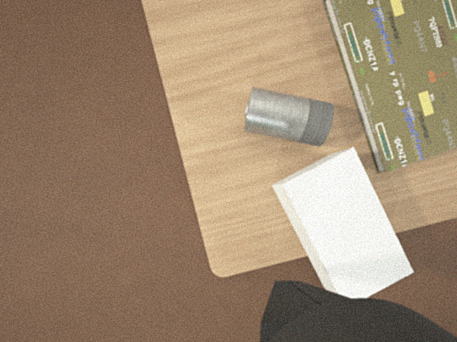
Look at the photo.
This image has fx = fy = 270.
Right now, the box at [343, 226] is 6 cm from the gripper tips.
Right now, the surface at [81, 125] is 20 cm from the gripper tips.
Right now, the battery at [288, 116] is 11 cm from the gripper tips.
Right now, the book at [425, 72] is 20 cm from the gripper tips.
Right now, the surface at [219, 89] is 16 cm from the gripper tips.
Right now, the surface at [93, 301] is 17 cm from the gripper tips.
